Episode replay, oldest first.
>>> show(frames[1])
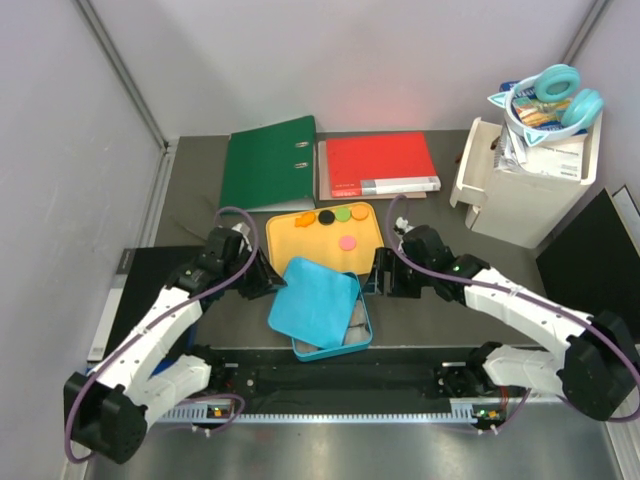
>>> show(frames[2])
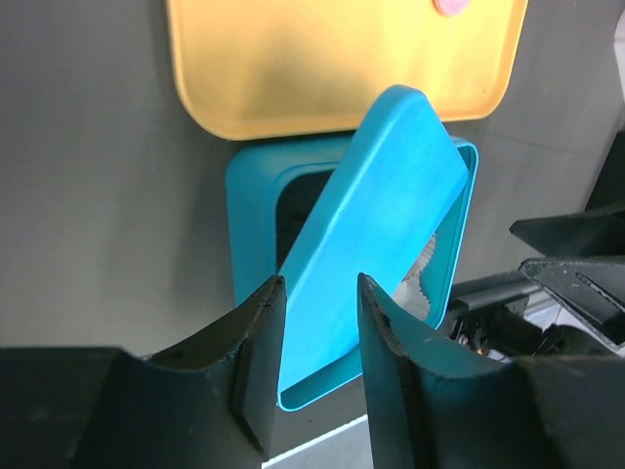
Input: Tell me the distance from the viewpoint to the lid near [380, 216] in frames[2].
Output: roughly 20.9 centimeters
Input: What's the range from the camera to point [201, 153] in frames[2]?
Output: roughly 22.4 centimeters
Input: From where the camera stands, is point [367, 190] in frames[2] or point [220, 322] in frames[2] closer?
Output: point [220, 322] in frames[2]
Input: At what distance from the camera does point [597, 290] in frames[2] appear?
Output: roughly 26.0 centimeters
